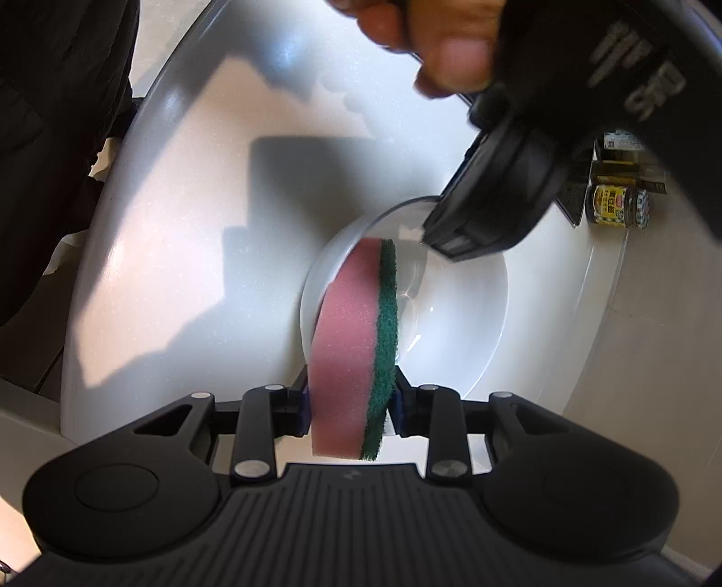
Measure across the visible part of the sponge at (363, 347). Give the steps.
True size: about 2.8 cm
Edges: (312, 343), (395, 351)
Apparent size = sqrt((395 - 312)^2 + (351 - 343)^2) = 83 px
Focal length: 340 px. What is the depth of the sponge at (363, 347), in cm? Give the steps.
Depth = focal length * true size / apparent size = 340 * 2.8 / 83 = 11.5 cm
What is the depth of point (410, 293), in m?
0.27
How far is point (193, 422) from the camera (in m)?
0.07
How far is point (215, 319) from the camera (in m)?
0.21
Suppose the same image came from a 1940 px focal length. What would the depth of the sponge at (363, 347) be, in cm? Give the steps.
Depth = focal length * true size / apparent size = 1940 * 2.8 / 83 = 65.4 cm
